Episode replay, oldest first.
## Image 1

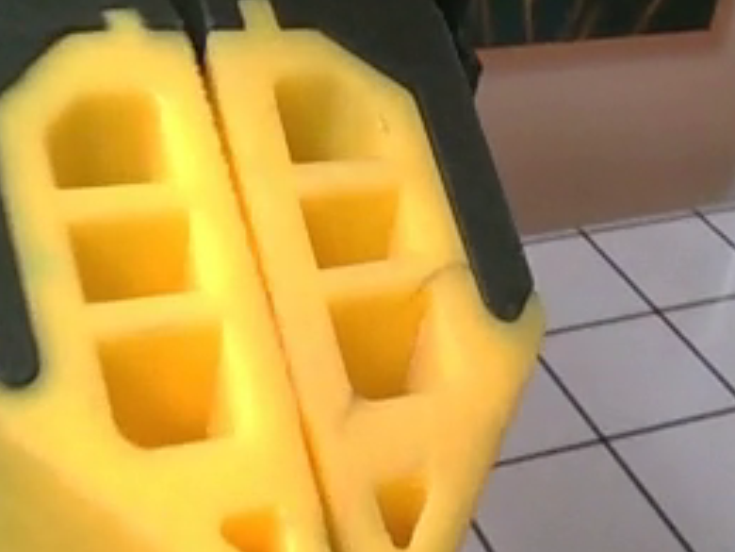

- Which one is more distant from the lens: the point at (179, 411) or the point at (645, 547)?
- The point at (645, 547)
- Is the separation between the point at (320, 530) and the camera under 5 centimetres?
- No
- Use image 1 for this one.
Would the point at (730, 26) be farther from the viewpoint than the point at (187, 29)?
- Yes
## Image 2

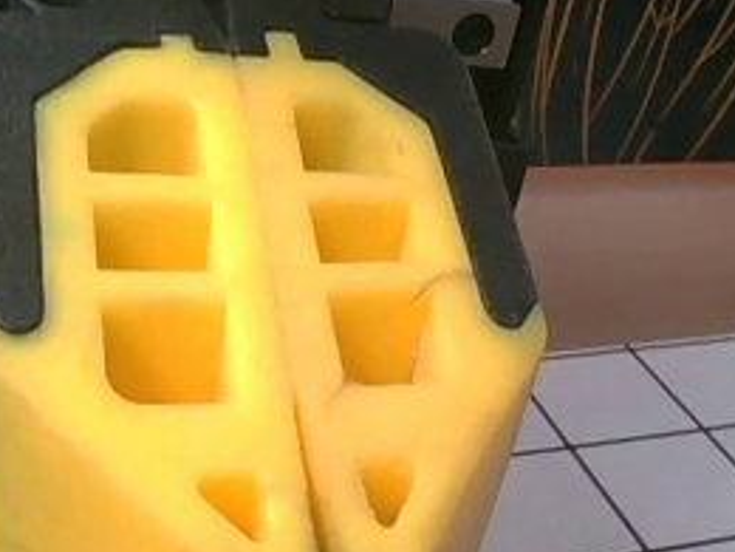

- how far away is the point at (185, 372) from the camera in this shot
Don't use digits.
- Ten centimetres
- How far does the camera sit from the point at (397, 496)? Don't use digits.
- Nine centimetres
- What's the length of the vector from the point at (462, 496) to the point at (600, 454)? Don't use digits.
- Sixty-four centimetres
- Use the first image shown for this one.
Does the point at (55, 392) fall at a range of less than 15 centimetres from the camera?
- Yes
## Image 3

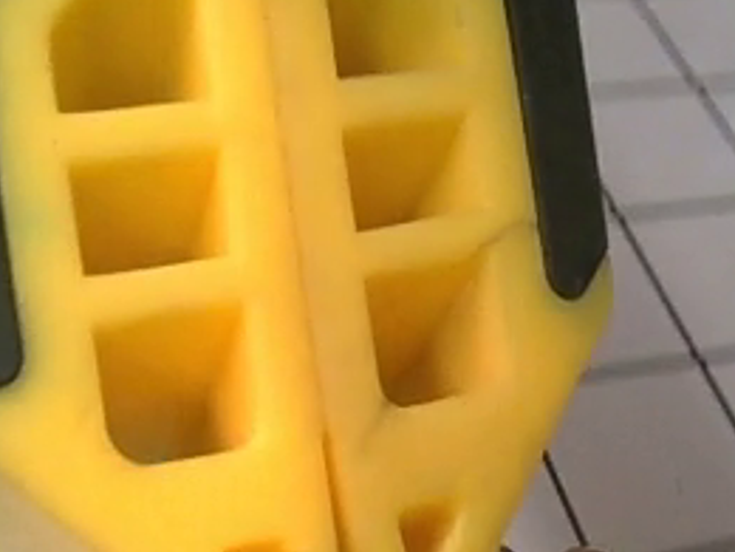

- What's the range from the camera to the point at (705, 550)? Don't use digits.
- Forty-eight centimetres
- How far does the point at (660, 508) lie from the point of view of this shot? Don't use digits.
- Forty-nine centimetres
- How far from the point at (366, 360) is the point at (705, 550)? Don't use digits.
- Forty-four centimetres
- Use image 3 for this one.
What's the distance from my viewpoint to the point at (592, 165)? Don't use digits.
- Nine centimetres
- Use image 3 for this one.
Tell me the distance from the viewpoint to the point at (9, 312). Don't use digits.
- Seven centimetres
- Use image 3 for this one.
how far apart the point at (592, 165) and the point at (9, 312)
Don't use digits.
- Five centimetres
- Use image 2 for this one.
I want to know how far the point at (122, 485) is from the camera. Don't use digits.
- Eight centimetres
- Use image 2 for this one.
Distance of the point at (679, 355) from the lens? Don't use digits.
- Eighty-two centimetres
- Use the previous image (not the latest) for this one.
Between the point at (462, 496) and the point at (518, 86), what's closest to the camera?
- The point at (462, 496)
